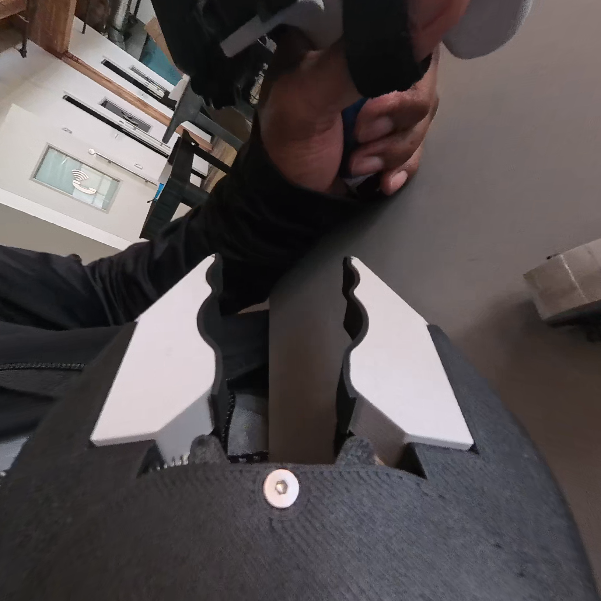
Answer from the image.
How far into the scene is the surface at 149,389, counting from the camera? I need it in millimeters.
roughly 70 mm
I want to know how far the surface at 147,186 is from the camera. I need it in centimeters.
roughly 392.6 cm
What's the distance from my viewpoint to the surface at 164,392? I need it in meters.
roughly 0.069 m
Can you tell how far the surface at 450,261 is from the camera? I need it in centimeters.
roughly 13.7 cm
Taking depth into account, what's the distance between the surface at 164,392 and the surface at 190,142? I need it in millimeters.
roughly 2393 mm
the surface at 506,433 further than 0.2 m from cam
no
